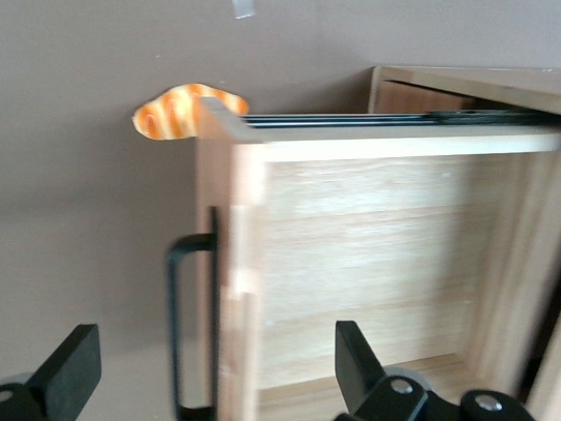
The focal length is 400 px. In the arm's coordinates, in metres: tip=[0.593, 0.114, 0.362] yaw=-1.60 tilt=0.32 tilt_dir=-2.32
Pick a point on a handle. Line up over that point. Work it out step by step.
Handle: pixel (204, 242)
Going straight down, the gripper lands at: (162, 125)
Gap right in the image ≈ 0.010 m
Gap up in the image ≈ -0.025 m
Image right, in the arm's axes = (cos(yaw), sin(yaw)) = (cos(-1.60), sin(-1.60)) = (-0.029, -1.000)
Image up, in the arm's axes = (-sin(yaw), cos(yaw)) = (1.000, -0.029)
Move = gap right × image right + gap up × image up = 0.010 × (-0.029, -1.000) + (-0.025) × (1.000, -0.029) = (-0.025, -0.009) m
Goal = tip + move = (0.593, 0.114) + (-0.025, -0.009) = (0.568, 0.105) m
Distance to move = √((-0.025)² + (-0.009)²) = 0.027 m
Already lined up (within 0.02 m)? 0.027 ≥ 0.02, so no
